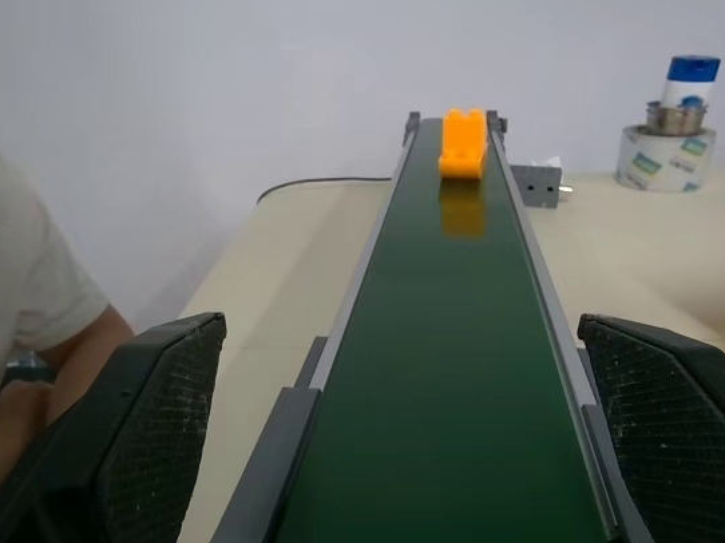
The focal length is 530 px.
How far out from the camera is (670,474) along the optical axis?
0.08m

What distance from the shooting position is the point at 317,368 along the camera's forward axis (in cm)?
16.9

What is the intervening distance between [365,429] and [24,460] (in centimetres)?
9.5

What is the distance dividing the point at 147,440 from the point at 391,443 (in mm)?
82

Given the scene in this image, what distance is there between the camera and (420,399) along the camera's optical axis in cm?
15.3

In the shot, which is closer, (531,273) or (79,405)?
(79,405)

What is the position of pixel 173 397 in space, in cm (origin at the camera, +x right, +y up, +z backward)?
(-2.8, -1.9, -7.7)

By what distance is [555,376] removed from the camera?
0.16 m

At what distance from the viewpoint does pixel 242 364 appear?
0.34 meters

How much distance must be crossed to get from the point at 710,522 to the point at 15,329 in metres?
0.64

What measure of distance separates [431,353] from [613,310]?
23.8cm

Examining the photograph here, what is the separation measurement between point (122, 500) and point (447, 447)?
0.300ft

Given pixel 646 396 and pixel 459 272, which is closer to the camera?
pixel 646 396

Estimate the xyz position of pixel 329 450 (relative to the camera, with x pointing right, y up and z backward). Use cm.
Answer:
(-0.8, -4.6, -13.5)

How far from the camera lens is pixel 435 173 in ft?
1.31

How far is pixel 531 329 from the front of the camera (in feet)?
0.61

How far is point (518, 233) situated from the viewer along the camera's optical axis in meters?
0.28

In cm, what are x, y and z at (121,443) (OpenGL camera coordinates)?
(-2.8, -2.0, -6.0)

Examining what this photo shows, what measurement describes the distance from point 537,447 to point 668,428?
0.194ft

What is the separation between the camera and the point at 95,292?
2.105 ft

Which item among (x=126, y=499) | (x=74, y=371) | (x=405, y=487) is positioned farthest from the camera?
(x=74, y=371)

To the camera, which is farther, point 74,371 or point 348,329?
point 74,371

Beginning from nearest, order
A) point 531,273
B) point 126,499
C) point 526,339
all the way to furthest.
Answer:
point 126,499 < point 526,339 < point 531,273
